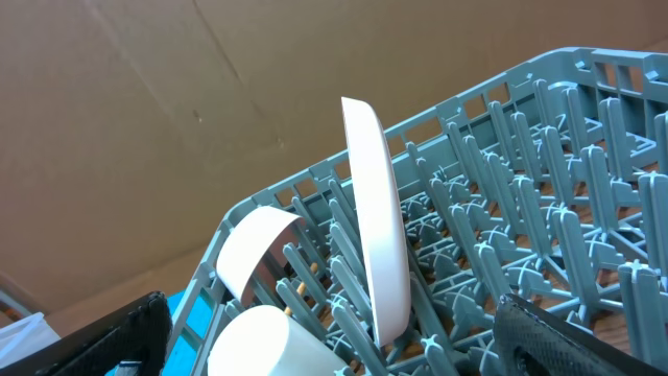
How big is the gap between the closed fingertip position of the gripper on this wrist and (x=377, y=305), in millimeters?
83

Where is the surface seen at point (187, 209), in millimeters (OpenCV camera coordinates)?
(-289, 46, 680)

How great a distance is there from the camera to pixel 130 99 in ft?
1.899

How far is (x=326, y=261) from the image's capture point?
0.448 meters

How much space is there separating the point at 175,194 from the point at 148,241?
144 millimetres

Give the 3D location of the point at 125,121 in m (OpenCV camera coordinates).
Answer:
(-0.365, -0.115, 0.598)

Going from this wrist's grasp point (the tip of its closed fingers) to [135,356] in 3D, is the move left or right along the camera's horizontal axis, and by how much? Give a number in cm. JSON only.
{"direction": "left", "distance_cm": 4.7}

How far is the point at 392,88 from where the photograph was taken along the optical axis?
559 mm

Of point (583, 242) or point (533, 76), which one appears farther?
point (533, 76)

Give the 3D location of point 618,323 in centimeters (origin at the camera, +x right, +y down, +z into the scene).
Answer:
(19.7, 9.4, 23.0)

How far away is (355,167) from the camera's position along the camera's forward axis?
0.190 metres

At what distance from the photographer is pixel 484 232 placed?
0.348m

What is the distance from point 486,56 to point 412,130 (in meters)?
0.195

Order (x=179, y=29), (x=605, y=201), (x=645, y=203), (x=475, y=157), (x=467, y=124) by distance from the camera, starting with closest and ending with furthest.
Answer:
(x=645, y=203) → (x=605, y=201) → (x=475, y=157) → (x=467, y=124) → (x=179, y=29)

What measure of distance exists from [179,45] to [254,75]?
12.5cm

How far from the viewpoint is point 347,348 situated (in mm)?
295

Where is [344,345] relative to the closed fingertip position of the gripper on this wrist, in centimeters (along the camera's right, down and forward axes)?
(1.2, 10.5, 20.2)

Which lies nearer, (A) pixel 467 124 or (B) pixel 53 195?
(A) pixel 467 124

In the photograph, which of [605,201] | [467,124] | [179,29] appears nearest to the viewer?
[605,201]

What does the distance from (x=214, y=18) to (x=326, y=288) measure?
43.4cm

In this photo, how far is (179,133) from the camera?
605 mm

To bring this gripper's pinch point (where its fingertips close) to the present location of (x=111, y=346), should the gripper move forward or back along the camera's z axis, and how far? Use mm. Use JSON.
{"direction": "back", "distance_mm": 24}

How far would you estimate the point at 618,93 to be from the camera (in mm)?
342

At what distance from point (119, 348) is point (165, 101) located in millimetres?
588

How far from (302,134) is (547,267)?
0.425 m

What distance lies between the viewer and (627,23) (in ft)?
1.662

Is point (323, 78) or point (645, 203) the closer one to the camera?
point (645, 203)
